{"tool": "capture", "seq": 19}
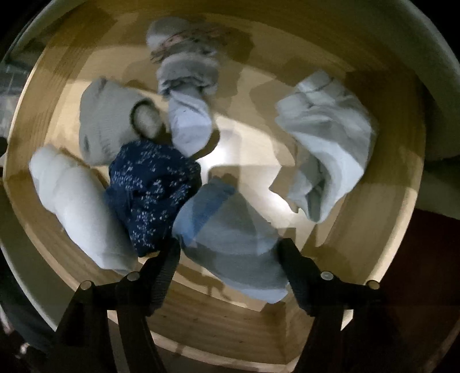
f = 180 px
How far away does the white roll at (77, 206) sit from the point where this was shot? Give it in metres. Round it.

Close to 0.09 metres.

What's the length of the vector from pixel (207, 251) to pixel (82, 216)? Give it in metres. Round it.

Around 0.09 metres, point to point.

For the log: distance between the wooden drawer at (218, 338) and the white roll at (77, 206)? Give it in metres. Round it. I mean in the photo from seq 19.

My estimate is 0.14 metres.

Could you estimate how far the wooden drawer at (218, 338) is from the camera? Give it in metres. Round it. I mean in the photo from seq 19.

It's 0.09 metres away.

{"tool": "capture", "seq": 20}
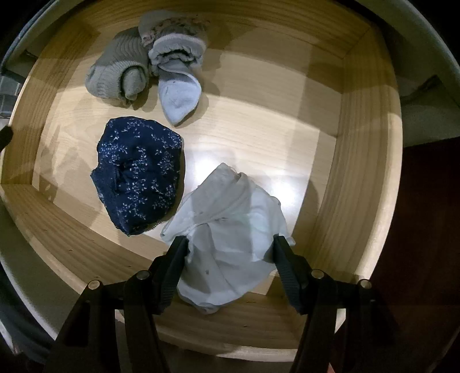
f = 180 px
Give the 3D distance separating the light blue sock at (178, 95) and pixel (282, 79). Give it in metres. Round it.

0.10 metres

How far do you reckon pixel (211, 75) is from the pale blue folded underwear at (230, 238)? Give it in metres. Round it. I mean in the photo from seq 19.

Best guess: 0.11 metres.

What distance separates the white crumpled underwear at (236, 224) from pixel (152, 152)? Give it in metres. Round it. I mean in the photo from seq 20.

Around 0.08 metres, point to point.

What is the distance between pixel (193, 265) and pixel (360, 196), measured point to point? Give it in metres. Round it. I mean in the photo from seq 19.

Best guess: 0.16 metres.

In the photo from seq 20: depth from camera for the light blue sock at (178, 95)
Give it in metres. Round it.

It's 0.13 metres away.

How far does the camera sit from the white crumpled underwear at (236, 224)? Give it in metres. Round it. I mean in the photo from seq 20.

Depth: 0.12 metres.

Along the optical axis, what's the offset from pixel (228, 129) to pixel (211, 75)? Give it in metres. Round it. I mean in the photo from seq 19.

Depth difference is -0.03 metres.

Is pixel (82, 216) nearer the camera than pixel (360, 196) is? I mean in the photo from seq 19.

yep

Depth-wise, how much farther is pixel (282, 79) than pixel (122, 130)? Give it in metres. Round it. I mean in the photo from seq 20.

0.03 metres behind.

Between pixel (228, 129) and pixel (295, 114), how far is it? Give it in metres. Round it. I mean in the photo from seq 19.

Estimated: 0.06 metres.

